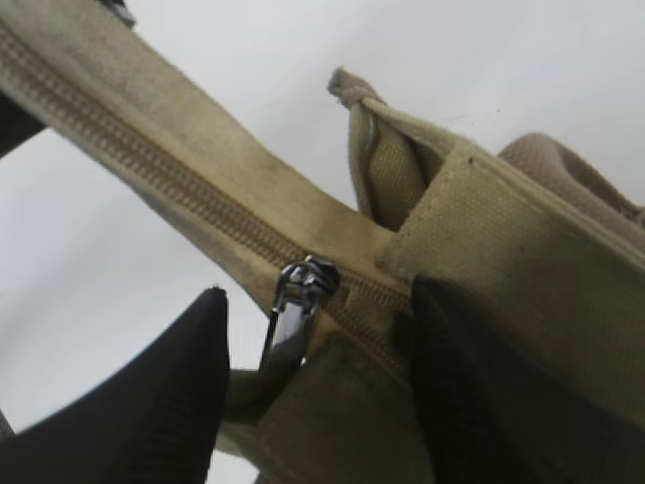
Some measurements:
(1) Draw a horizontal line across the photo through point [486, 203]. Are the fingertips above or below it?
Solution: below
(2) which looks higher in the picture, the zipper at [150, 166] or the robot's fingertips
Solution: the zipper at [150, 166]
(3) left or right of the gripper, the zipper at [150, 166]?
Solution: left
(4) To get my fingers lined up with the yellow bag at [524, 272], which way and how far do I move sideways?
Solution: 4.6 cm right
